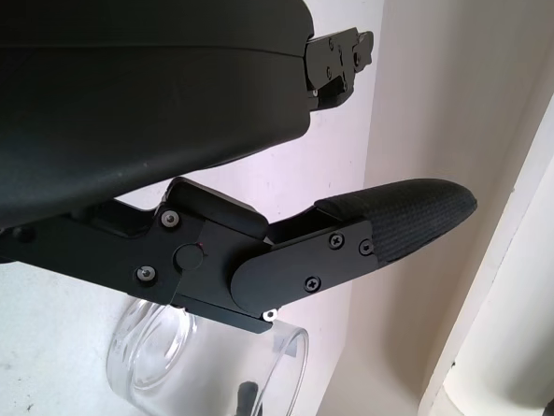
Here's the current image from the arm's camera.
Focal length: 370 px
Would you say the point at (532, 378) sits under 61 inches away from the camera? (Y/N)
Y
What's the distance to the cup located at (166, 363) from the camera position?
8.8 inches
How far off is the cup located at (166, 363) from the point at (433, 44)?
19.0 inches
ok so the point at (493, 331) and the point at (463, 150), which one is further away from the camera in this shot
the point at (493, 331)
Compute the depth difference, the point at (433, 44) minus the point at (265, 173).
5.9 inches
Please compare the point at (291, 179) and the point at (377, 3) and say which is nearer to the camera.
the point at (291, 179)
Measure the straight-line distance from the point at (463, 150) to the point at (265, 173).
13.4 inches
